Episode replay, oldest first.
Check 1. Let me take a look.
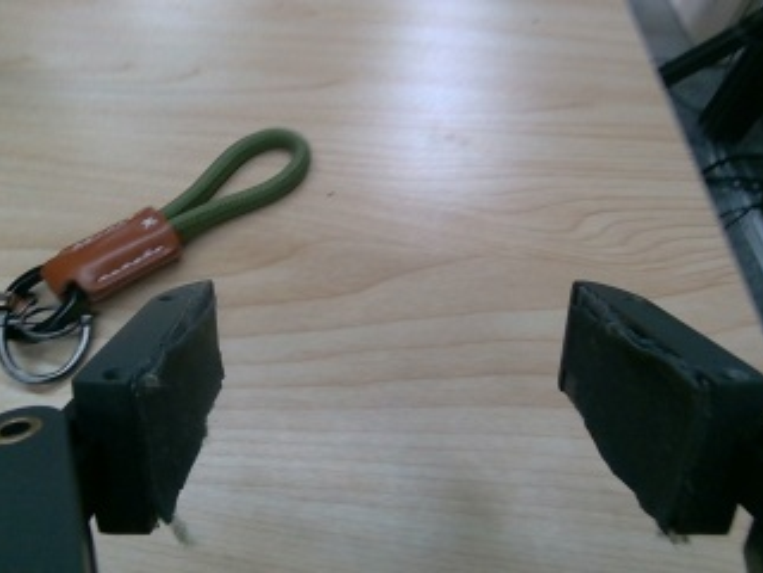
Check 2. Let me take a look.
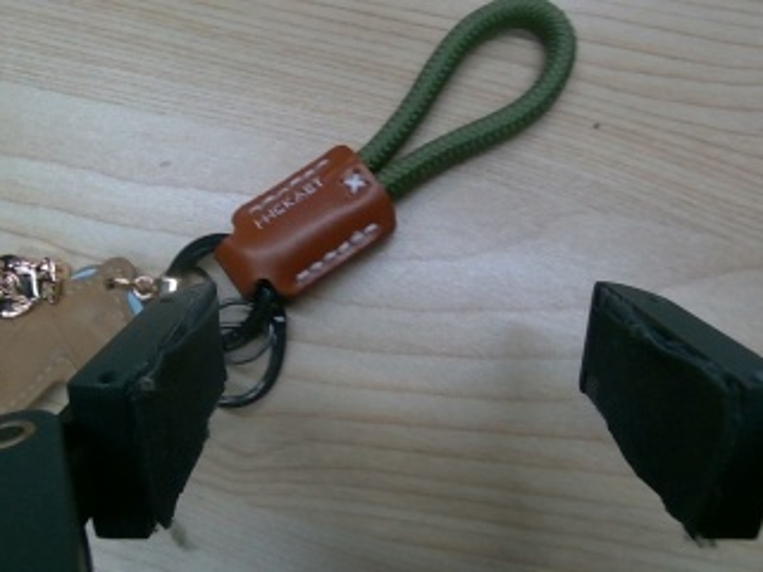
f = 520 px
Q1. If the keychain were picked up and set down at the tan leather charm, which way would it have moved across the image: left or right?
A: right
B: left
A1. A: right

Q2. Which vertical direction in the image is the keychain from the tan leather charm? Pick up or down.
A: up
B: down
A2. B: down

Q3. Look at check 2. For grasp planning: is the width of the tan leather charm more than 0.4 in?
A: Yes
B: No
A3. A: Yes

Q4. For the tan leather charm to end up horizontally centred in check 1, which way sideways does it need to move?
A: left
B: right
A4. B: right

